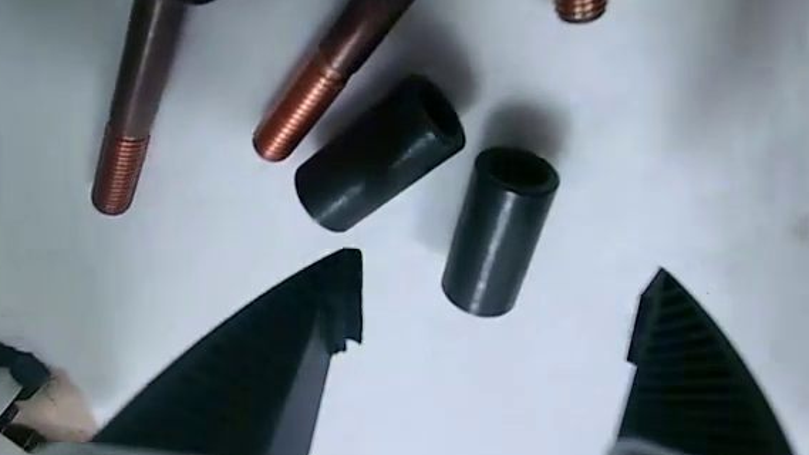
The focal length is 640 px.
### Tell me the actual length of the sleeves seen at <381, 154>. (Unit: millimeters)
Somewhere around 38 millimeters.

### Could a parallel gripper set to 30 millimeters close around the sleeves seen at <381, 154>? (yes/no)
Yes

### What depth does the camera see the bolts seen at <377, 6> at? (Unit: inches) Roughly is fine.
Maybe 5 inches.

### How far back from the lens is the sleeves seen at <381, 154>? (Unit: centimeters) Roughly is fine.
It's about 13 centimeters away.

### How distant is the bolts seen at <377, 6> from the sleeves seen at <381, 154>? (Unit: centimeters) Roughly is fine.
Close to 3 centimeters.

